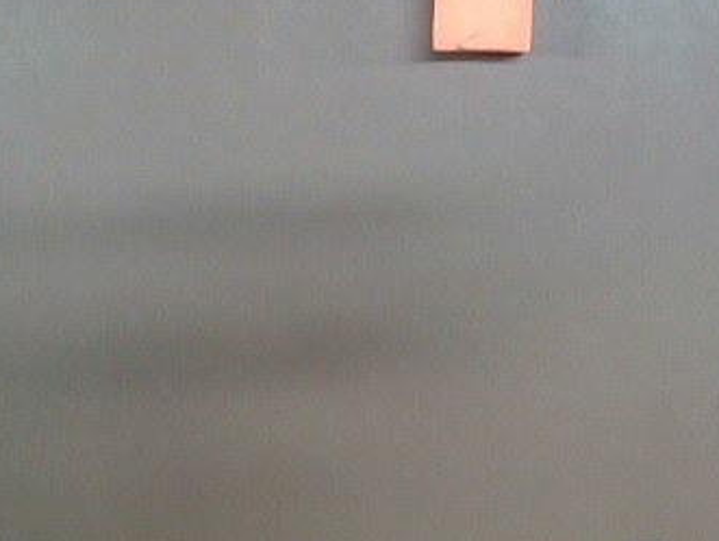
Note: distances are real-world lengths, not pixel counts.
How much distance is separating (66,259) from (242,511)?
24.7 centimetres

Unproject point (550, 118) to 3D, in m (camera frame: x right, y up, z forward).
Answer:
(0.139, 0.110, 0.599)

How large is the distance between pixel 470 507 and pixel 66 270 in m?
0.37

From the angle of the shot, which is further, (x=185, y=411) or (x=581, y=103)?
(x=185, y=411)

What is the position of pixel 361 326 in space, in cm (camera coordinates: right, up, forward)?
(0.3, -4.3, 65.5)

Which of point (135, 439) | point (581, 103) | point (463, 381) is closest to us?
point (581, 103)

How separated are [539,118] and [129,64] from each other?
0.30 m

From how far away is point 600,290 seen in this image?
623 mm

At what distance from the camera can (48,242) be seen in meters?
0.67

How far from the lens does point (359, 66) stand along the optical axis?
1.996 feet

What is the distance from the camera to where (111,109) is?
2.098ft

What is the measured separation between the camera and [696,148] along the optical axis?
590 millimetres

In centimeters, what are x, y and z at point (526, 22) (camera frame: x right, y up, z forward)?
(11.4, 16.9, 56.2)

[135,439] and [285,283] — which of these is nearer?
[285,283]

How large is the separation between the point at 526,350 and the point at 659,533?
190mm

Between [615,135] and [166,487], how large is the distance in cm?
45.6

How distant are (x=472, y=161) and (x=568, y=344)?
15.9 centimetres

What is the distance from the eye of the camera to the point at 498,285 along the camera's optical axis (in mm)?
633

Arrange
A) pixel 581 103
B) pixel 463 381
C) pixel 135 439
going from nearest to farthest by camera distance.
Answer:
pixel 581 103, pixel 463 381, pixel 135 439

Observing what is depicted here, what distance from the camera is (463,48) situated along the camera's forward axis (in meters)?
0.58

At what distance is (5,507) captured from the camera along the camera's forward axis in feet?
2.40

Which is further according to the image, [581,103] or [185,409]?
[185,409]

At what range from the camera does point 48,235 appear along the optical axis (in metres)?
0.67
